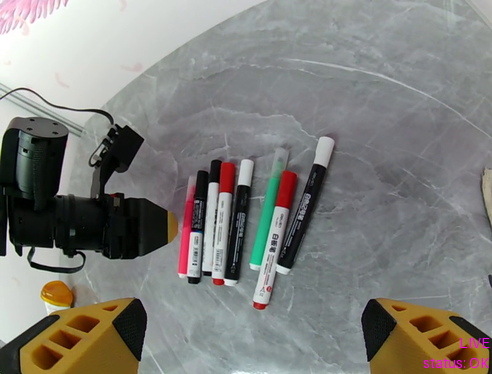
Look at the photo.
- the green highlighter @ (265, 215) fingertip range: 18 centimetres
